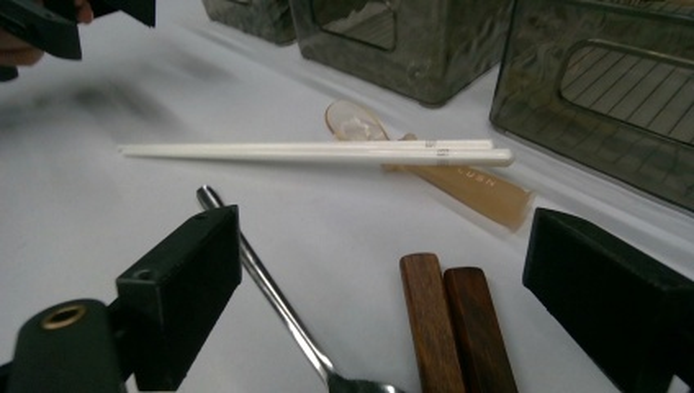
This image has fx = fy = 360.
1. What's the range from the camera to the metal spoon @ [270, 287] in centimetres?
around 15.9 centimetres
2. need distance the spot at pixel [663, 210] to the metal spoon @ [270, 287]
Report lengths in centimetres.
around 18.2 centimetres
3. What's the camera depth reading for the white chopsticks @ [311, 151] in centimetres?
around 20.0 centimetres
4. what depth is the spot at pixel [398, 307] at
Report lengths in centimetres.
around 14.6 centimetres
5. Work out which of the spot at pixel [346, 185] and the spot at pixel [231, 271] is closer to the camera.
the spot at pixel [231, 271]
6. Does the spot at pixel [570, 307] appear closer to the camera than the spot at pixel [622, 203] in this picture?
yes
